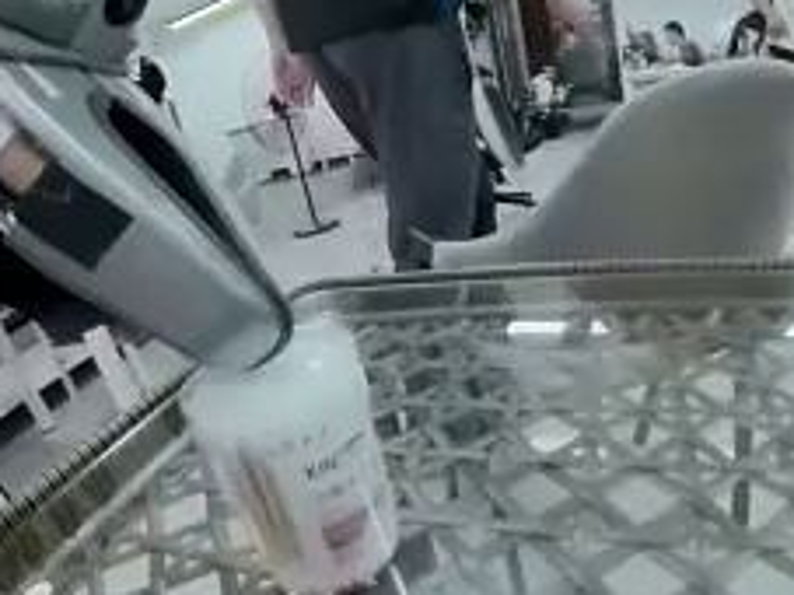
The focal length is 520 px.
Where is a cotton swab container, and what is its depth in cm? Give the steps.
Pixel: (302, 481)
Opposite edges: (230, 503), (374, 431)
Size in the image = √((374 − 230)² + (503 − 431)²) = 161 px
Actual size ≈ 5.0 cm
Depth = focal length × actual size ÷ size in the image = 520 × 5.0 ÷ 161 = 16.1 cm
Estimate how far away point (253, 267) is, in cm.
15.1
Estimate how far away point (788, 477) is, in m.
0.18
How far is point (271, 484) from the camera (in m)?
0.15
